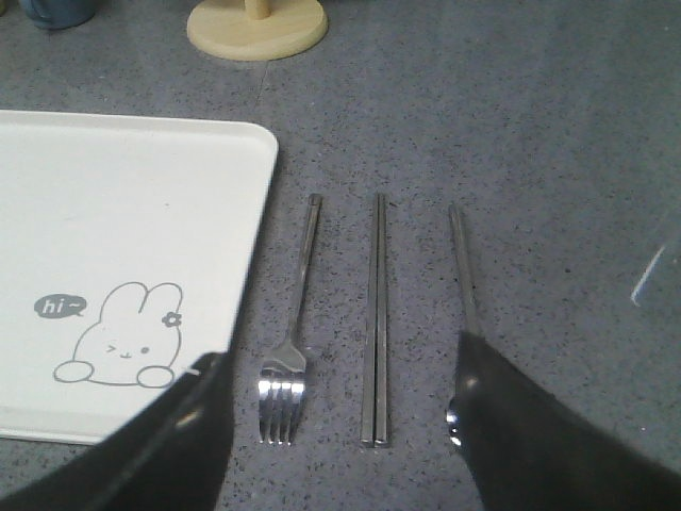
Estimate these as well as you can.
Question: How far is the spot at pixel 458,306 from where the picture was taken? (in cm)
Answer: Somewhere near 32.9 cm.

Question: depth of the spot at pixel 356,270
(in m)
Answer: The spot at pixel 356,270 sits about 0.348 m away.

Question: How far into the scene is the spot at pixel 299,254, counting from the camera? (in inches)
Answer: 14.1 in or so.

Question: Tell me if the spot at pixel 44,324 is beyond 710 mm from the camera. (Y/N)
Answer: N.

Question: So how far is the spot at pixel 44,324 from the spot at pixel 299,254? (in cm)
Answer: 16.1 cm

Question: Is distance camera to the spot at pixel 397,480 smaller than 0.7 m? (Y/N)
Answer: Y.

